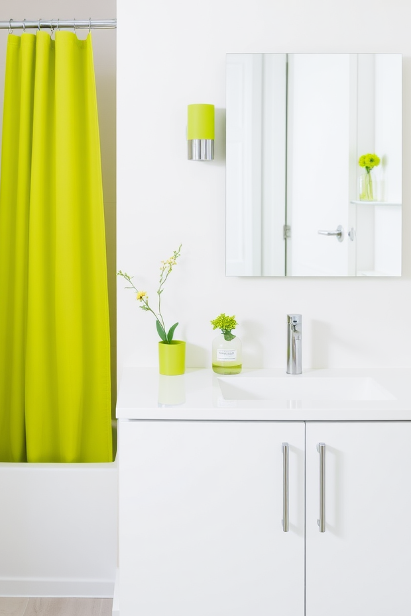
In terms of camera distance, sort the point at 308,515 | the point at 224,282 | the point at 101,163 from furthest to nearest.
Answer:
the point at 101,163 → the point at 224,282 → the point at 308,515

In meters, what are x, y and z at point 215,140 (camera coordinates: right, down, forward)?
(0.03, -0.53, 2.22)

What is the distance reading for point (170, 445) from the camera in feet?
6.17

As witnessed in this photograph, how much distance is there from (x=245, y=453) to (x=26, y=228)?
123 cm

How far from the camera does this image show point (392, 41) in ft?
7.23

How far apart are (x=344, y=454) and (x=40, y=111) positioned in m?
1.55

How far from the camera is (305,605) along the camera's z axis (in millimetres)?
1932

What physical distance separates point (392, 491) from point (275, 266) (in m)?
0.74

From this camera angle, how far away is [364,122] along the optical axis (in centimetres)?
220

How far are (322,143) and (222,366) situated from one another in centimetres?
76

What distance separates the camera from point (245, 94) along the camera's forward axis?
2.18m

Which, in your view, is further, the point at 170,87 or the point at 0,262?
the point at 0,262

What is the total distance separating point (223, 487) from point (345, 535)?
0.34 meters

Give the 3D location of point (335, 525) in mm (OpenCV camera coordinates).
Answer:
(336, 560, 1908)

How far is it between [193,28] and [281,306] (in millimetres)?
926

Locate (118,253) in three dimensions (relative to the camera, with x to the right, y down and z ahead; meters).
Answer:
(-0.28, -0.18, 2.27)

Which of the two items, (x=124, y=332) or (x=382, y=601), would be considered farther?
(x=124, y=332)

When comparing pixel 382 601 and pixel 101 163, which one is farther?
pixel 101 163

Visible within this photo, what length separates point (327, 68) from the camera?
2174 mm

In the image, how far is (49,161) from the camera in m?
2.54

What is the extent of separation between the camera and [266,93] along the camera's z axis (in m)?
2.18

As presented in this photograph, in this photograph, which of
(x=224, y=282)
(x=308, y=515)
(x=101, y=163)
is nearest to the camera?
(x=308, y=515)

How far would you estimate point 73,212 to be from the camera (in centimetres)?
252
